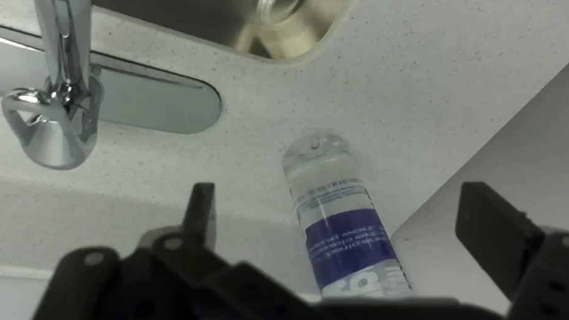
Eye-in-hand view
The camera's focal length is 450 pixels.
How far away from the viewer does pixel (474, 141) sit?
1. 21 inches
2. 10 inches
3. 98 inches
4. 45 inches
1. 21 inches
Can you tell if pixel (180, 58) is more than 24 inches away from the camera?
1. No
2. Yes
1. No
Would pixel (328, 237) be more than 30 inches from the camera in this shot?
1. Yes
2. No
2. No
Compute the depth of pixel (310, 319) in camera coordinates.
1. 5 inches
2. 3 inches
2. 3 inches
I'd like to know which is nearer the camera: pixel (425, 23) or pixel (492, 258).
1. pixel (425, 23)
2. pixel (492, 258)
2. pixel (492, 258)
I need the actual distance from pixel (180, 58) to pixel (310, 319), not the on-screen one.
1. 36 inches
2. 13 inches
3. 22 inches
2. 13 inches
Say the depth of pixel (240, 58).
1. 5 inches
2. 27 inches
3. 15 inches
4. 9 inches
3. 15 inches
